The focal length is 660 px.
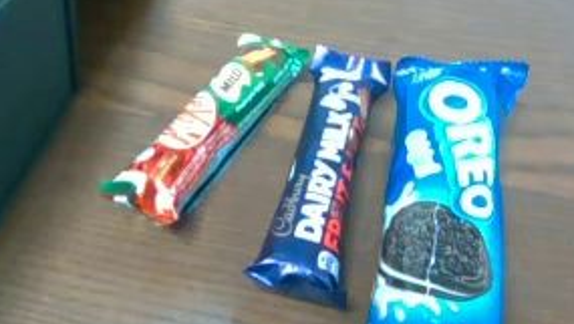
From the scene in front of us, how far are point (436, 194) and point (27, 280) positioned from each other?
157mm

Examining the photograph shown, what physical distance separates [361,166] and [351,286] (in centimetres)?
6.9

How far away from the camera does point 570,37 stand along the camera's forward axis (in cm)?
41.7

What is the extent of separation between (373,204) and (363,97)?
0.166 feet

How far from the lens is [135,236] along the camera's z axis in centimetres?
26.3

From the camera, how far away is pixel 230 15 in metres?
0.384

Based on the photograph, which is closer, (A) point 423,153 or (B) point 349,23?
(A) point 423,153

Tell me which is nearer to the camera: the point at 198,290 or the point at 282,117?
the point at 198,290

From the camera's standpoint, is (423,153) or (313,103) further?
(313,103)

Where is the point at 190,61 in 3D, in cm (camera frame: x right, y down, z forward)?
(-5.2, -5.3, 34.9)

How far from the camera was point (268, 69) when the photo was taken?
0.321 m

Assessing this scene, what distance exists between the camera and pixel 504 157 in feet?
1.096

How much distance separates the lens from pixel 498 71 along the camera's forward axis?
0.314m

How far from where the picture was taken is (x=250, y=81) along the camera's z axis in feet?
1.013

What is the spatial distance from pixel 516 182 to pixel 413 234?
0.106m

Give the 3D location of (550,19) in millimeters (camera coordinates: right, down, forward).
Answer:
(153, -83, 428)

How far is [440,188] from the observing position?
0.829 ft

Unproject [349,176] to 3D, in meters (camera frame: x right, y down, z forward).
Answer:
(0.025, 0.006, 0.280)

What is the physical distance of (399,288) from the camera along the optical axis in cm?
22.0

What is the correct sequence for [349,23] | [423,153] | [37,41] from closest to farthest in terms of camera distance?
[37,41] < [423,153] < [349,23]

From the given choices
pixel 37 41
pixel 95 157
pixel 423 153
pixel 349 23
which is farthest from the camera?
pixel 349 23

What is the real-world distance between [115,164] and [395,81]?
0.440 feet

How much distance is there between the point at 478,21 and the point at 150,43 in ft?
0.638
